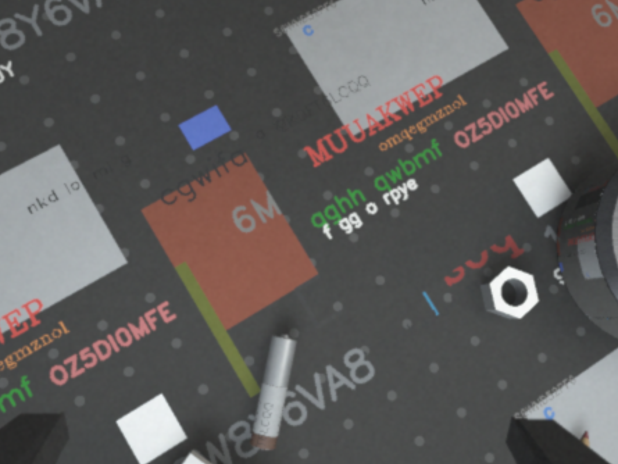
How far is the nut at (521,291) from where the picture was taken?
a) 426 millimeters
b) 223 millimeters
b) 223 millimeters
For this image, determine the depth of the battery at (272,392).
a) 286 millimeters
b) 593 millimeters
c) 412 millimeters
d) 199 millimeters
d) 199 millimeters
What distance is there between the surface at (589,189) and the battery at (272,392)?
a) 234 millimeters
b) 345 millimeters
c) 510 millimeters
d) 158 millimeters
d) 158 millimeters
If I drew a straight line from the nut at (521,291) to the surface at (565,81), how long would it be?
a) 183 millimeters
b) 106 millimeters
b) 106 millimeters
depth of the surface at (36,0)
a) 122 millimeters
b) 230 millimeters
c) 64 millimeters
b) 230 millimeters
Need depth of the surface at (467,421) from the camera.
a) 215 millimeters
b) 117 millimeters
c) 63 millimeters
a) 215 millimeters
